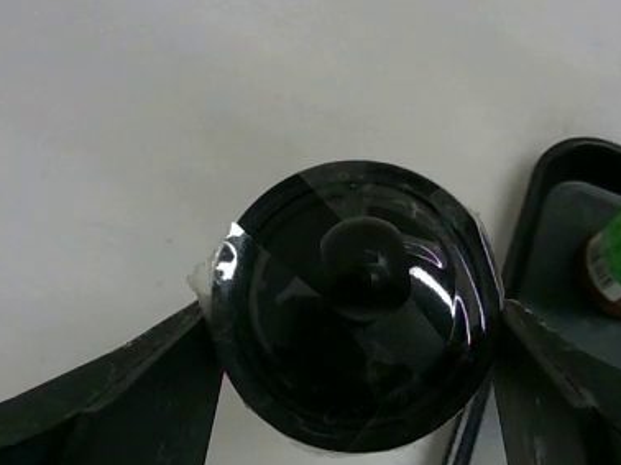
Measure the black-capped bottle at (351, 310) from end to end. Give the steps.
Actual span: about 5.9 cm
Opposite edges: (253, 409), (459, 203)
Span in pixels = sqrt((459 - 253)^2 + (409 - 203)^2) = 291 px
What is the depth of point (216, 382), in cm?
13.9
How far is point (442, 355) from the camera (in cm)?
12.7
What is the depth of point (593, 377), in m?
0.10
